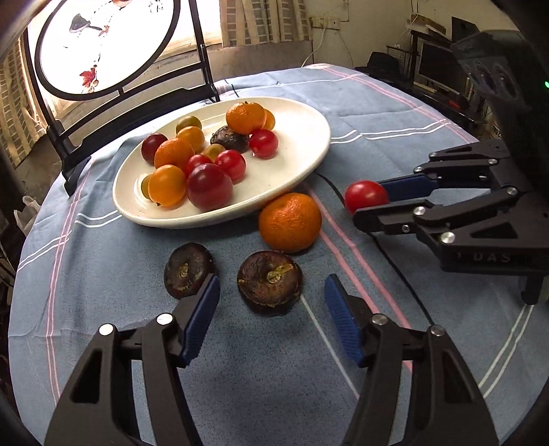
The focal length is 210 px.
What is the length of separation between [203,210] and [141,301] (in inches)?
3.54

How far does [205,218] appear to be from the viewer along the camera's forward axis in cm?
13.4

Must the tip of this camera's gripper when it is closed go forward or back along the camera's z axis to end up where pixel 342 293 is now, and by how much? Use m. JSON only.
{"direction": "back", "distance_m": 0.035}

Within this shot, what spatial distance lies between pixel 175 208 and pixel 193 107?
0.33 metres

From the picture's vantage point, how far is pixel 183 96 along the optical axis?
328 millimetres

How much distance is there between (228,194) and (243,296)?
84mm

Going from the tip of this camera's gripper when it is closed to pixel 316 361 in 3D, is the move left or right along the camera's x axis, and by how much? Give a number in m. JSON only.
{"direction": "right", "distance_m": 0.027}

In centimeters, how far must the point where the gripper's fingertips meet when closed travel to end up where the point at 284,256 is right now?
1.7

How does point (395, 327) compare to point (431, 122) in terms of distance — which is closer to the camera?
point (395, 327)

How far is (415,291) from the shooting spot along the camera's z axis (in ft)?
0.40

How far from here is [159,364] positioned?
4.9 cm

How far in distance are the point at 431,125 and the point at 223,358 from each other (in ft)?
1.45

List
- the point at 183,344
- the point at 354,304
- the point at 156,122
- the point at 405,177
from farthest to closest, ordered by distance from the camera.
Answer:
1. the point at 156,122
2. the point at 405,177
3. the point at 354,304
4. the point at 183,344

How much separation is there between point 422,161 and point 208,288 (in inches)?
10.91

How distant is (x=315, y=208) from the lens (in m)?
0.14

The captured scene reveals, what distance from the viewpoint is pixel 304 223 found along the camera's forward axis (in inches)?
5.18

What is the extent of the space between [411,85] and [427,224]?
3.887ft

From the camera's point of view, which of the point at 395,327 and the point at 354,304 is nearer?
the point at 395,327

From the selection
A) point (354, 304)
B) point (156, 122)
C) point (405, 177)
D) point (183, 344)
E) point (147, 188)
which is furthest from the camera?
point (156, 122)

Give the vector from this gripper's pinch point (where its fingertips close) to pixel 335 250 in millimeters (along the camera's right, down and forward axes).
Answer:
(47, -17, 19)

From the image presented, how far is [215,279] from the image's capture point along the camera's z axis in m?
0.11

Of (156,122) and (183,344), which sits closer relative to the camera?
(183,344)

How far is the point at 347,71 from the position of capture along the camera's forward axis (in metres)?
0.48

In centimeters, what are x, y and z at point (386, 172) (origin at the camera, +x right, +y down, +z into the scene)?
(12.4, -5.8, 19.7)

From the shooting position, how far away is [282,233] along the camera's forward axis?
132 millimetres

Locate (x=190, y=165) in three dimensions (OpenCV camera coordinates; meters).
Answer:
(-0.076, -0.056, 0.181)

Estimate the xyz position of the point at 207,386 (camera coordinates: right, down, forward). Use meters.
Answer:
(-0.039, 0.097, 0.095)
